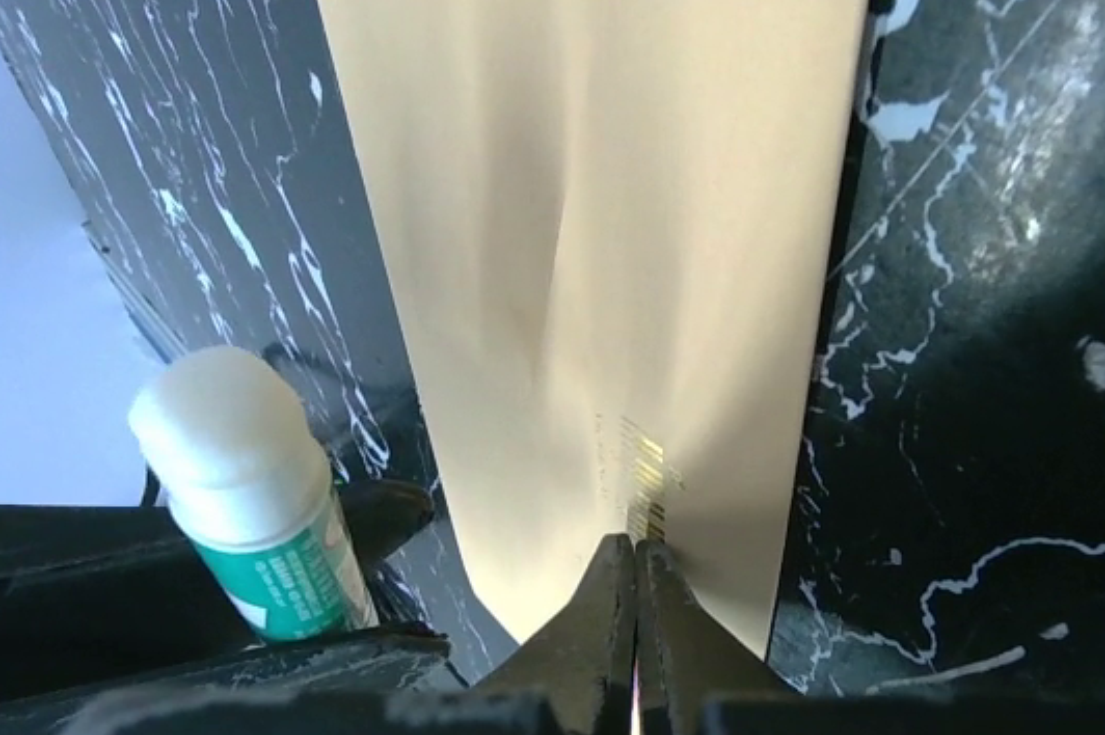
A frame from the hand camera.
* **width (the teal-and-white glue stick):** 1.8 cm
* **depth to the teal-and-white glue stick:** 8.7 cm
